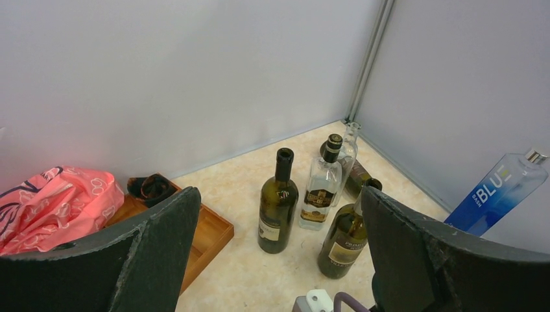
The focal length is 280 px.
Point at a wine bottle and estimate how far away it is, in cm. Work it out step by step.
Pixel: (279, 190)
Opposite edges: (261, 199), (296, 202)
Size in the image = sqrt((296 - 261)^2 + (202 - 199)^2) = 35 px
Real size ≈ 6.8 cm
Depth = focal length * real size / size in the image = 280 * 6.8 / 35 = 54.4 cm
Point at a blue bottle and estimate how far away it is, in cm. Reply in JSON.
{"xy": [518, 175], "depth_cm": 53.6}
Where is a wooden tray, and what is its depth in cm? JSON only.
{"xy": [215, 231], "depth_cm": 67.1}
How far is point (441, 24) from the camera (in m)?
0.71
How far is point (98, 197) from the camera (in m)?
0.58
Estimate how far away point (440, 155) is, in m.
0.83
